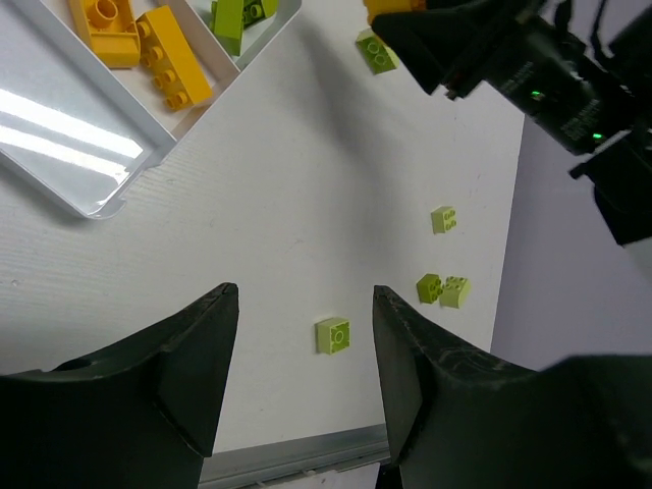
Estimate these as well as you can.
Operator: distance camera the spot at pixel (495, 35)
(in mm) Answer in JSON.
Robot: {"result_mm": 284}
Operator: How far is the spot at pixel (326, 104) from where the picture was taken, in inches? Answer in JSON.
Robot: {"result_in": 16.7}
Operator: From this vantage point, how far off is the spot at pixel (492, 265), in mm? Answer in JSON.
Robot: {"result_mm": 761}
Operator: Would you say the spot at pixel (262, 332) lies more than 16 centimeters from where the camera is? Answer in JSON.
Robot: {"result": true}
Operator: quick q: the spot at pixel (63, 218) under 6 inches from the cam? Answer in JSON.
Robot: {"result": false}
